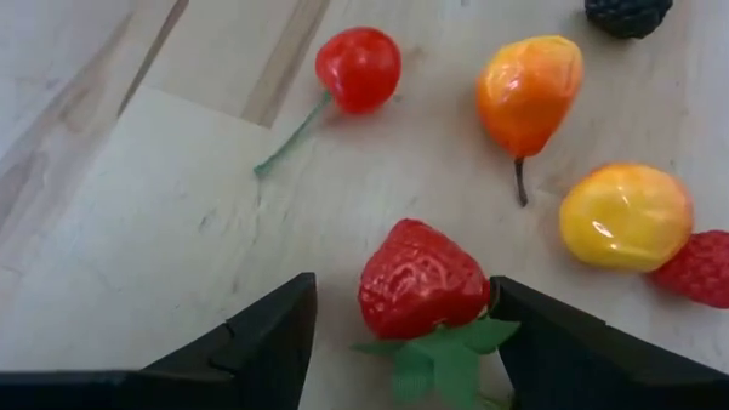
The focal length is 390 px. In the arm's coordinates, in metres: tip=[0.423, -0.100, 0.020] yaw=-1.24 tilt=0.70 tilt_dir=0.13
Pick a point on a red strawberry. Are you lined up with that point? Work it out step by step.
Red strawberry: at (707, 272)
Going straight down, the gripper lands at: (403, 290)
Error right in the picture ≈ 0.083 m
Error up in the picture ≈ 0.004 m
Picture right, in the arm's axes = (cos(yaw), sin(yaw)) = (cos(-1.24), sin(-1.24)) = (0.325, -0.946)
Picture up, in the arm's axes = (-sin(yaw), cos(yaw)) = (0.946, 0.325)
Move = error right * picture right + error up * picture up = 0.083 * (0.325, -0.946) + 0.004 * (0.946, 0.325) = (0.031, -0.077) m
Goal = tip + move = (0.423, -0.100) + (0.031, -0.077) = (0.454, -0.177) m
Distance to move = sqrt(0.031^2 + (-0.077)^2) = 0.083 m
Lined up (within 0.02 m)? 0.083 >= 0.02, so no
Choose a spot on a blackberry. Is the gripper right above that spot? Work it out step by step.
Blackberry: at (626, 18)
Going straight down, the gripper lands at: (403, 290)
Error right in the picture ≈ 0.077 m
Error up in the picture ≈ 0.093 m
Picture right, in the arm's axes = (cos(yaw), sin(yaw)) = (cos(-1.24), sin(-1.24)) = (0.325, -0.946)
Picture up, in the arm's axes = (-sin(yaw), cos(yaw)) = (0.946, 0.325)
Move = error right * picture right + error up * picture up = 0.077 * (0.325, -0.946) + 0.093 * (0.946, 0.325) = (0.113, -0.043) m
Goal = tip + move = (0.423, -0.100) + (0.113, -0.043) = (0.536, -0.143) m
Distance to move = sqrt(0.113^2 + (-0.043)^2) = 0.121 m
Lined up (within 0.02 m)? 0.121 >= 0.02, so no
